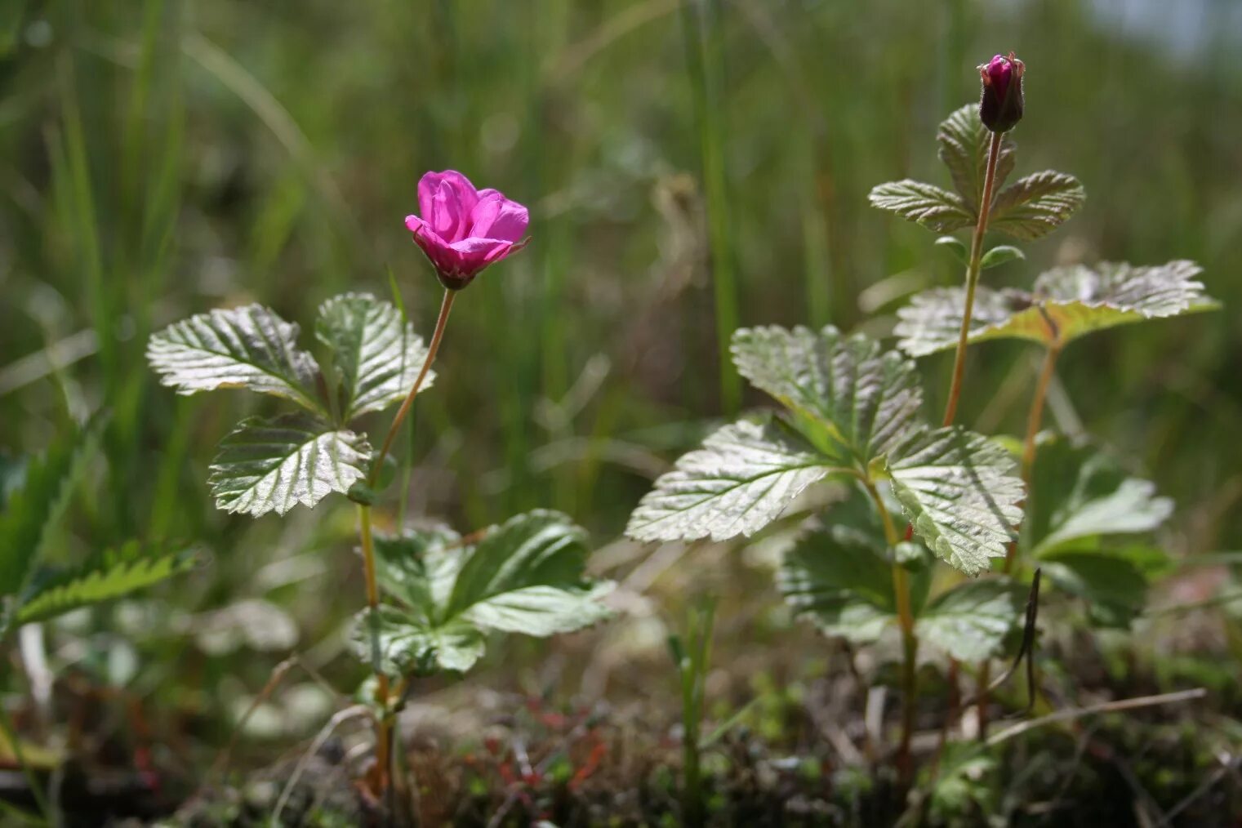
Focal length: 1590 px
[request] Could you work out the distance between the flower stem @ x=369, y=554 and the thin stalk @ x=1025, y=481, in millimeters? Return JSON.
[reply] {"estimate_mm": 126}
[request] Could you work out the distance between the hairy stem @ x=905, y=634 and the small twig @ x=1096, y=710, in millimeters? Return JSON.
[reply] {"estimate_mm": 40}
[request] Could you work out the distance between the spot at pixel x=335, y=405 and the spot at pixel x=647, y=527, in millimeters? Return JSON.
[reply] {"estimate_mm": 59}
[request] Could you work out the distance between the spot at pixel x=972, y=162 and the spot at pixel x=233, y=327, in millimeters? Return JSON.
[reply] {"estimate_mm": 130}
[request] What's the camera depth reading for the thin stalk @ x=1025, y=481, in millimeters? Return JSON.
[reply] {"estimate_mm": 306}
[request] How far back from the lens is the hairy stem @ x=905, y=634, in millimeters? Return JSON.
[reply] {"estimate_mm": 286}
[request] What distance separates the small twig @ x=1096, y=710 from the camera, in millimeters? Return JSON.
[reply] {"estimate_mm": 293}
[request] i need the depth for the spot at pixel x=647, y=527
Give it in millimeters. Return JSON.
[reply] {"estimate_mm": 264}
